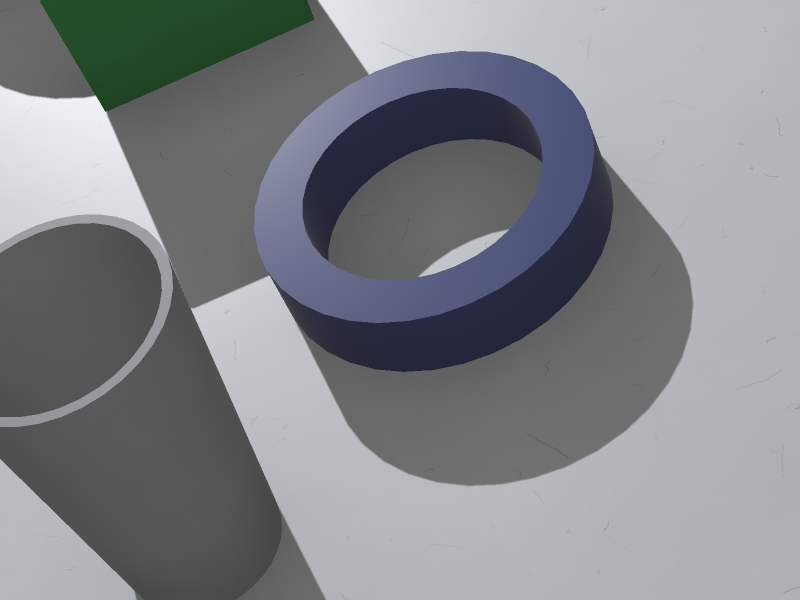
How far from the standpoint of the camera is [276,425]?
26.31 inches

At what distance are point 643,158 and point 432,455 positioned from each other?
11.9cm

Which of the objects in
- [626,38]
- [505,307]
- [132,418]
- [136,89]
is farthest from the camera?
[136,89]

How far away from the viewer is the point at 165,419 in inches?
22.39

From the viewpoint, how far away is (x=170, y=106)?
30.40 inches

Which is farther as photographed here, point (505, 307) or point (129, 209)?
point (129, 209)

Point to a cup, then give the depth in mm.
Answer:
[139,433], 564 mm

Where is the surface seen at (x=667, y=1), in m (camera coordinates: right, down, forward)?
(0.087, -0.097, 0.729)

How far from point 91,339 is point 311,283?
7.8 cm

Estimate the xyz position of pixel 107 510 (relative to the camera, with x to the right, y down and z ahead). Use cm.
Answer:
(-7.6, 5.5, 58.4)

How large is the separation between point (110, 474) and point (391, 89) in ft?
0.622

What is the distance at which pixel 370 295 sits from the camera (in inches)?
25.82

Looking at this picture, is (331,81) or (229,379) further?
(331,81)

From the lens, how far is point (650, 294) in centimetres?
65.5

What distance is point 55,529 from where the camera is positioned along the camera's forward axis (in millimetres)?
670

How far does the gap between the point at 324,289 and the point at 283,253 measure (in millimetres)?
22

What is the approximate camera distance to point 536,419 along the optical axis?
0.639m

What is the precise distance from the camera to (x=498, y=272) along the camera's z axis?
64.6 centimetres
